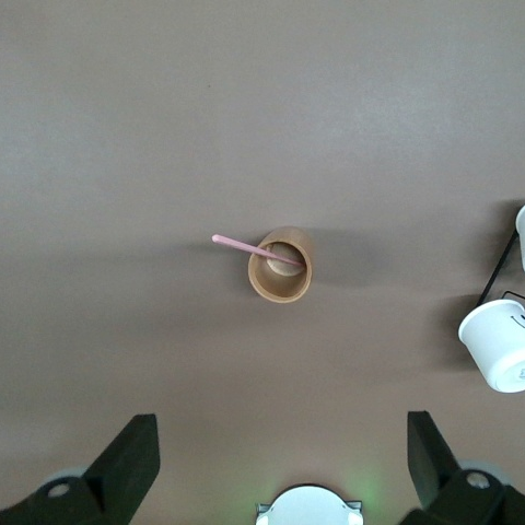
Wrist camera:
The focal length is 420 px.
Question: How much should the claw move across and up or down to aim at the pale-pink chopstick at [219, 240], in meters?
Answer: left: 0.089 m; up: 0.051 m

Question: Distance the end effector must still advance to draw even with the cup at [280, 281], in meters?
Answer: 0.428 m

Question: How far is the cup at [280, 281] displaced sideways from the gripper fingers, in meters?
Answer: left: 0.031 m

Question: What advance is still needed to bring the fingertips level with the pale-pink chopstick at [219, 240], in meters?
Answer: 0.307 m

